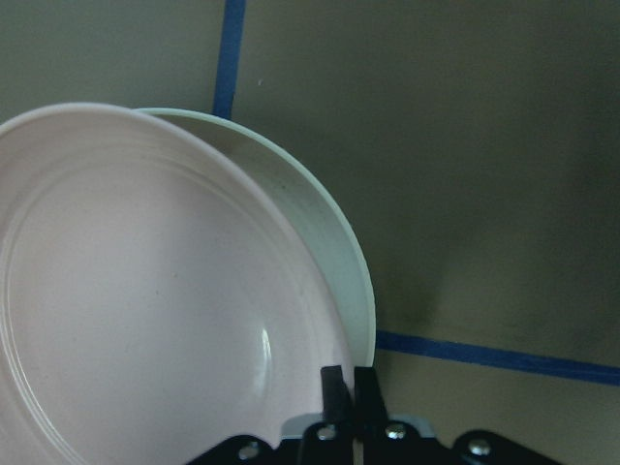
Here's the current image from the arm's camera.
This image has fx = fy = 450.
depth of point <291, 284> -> 6.8 inches.
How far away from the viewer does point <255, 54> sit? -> 8.7 inches.
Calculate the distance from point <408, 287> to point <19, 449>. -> 7.8 inches.
